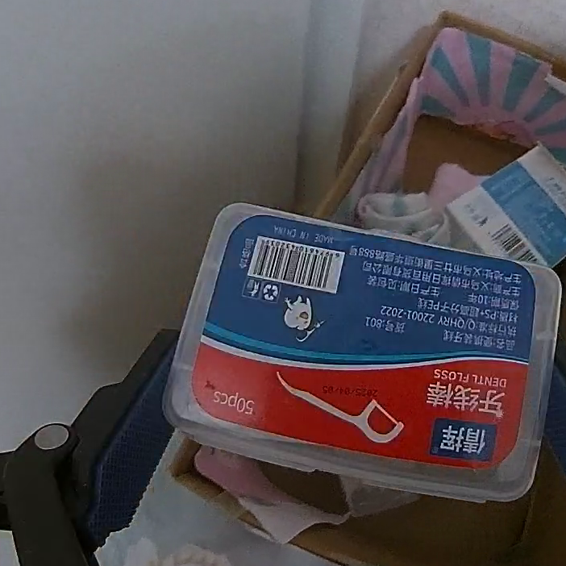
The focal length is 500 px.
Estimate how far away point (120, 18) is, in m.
0.166
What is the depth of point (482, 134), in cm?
40.5
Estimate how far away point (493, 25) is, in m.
0.313
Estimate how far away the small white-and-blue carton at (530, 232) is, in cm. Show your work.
True span ~ 7.5 cm
Endpoints: (488, 177), (555, 266)
Span in the image = sqrt((555 - 488)**2 + (266 - 177)**2) = 111 px
Distance = focal length * true span / span in the image = 500 * 7.5 / 111 = 33.8 cm
